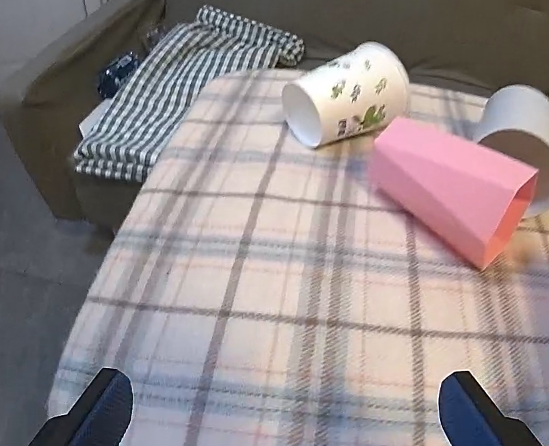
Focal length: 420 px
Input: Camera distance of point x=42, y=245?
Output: 93.2 cm
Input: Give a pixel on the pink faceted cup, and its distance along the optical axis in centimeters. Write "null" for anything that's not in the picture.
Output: x=450, y=188, 21.6 cm
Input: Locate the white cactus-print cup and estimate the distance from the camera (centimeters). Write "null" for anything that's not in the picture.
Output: x=347, y=92, 28.4 cm
